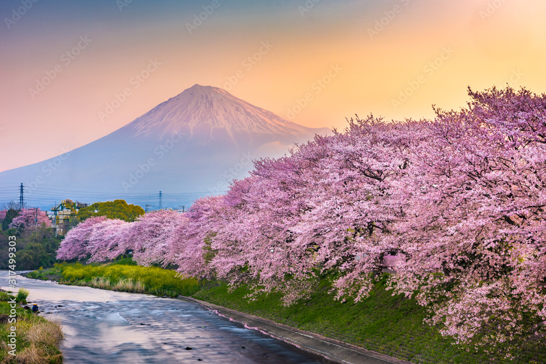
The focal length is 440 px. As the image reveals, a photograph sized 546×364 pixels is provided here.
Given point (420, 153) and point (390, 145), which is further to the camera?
point (390, 145)

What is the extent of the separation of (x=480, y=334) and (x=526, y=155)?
7.17m

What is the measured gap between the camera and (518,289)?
13188mm

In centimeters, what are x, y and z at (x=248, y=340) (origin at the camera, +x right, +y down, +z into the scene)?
(-142, 927, 2550)

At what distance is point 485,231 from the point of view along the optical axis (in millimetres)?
14727

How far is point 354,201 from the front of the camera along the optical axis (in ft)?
74.1

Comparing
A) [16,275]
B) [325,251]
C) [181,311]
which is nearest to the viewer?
[325,251]

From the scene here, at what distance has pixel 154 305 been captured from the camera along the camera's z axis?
40.4 m

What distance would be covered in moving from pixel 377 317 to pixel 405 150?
887 centimetres

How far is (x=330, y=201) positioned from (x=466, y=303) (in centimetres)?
894

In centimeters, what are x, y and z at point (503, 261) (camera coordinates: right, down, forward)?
(822, 285, 1562)

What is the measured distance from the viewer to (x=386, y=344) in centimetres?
1953

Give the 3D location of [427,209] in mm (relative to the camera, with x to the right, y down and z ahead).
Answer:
(6025, 1088, 17078)

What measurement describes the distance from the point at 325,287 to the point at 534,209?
1737 cm

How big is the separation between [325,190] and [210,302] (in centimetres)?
2005

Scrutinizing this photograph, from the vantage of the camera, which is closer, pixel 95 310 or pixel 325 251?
pixel 325 251

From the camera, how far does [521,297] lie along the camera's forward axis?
1558 centimetres

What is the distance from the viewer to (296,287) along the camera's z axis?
2898 cm

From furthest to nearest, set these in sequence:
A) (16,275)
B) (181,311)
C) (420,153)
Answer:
(16,275)
(181,311)
(420,153)

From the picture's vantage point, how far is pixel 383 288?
24141mm

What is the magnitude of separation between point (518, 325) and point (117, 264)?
6182 cm

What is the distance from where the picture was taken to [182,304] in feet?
135
